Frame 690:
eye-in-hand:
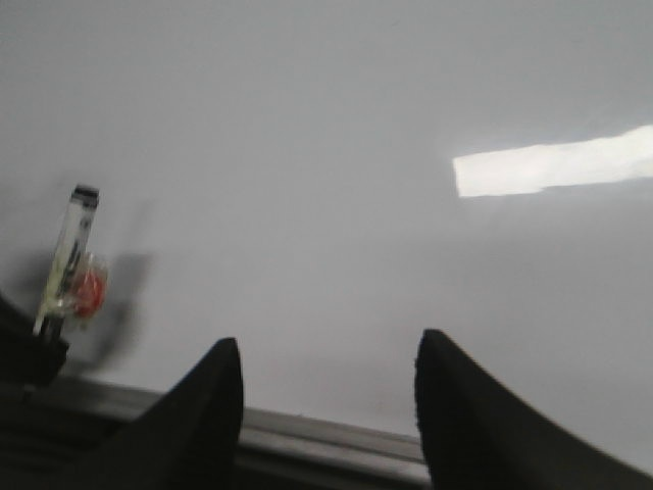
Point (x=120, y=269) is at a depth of 35.8 cm.
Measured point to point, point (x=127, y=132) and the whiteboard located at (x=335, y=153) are 17.8 cm apart.
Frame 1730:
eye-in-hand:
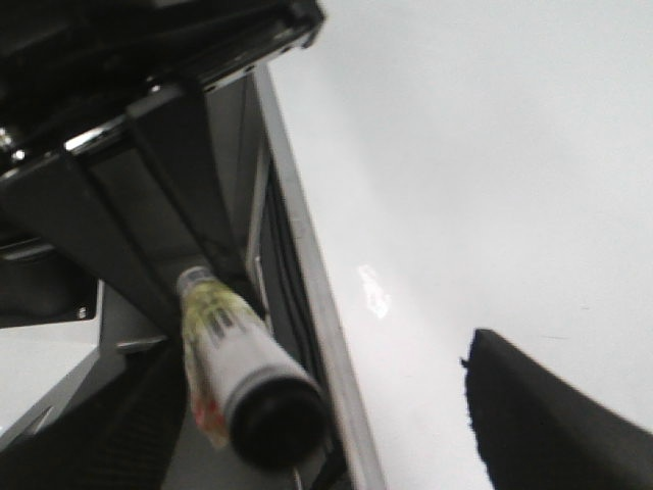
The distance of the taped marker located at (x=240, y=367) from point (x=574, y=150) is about 31.1 cm.
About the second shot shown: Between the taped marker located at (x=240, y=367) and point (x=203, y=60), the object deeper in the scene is point (x=203, y=60).
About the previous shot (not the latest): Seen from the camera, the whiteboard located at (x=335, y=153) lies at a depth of 30.7 cm.
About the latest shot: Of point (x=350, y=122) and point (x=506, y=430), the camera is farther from point (x=350, y=122).
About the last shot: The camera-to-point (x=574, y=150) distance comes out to 33.2 cm.
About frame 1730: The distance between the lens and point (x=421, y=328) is 33.0 cm.
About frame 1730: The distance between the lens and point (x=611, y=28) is 36.9 cm.
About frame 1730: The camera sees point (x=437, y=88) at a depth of 41.2 cm.
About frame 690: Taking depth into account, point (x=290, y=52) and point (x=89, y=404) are 26.9 cm apart.
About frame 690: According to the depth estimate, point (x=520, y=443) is 7.1 cm from the camera.
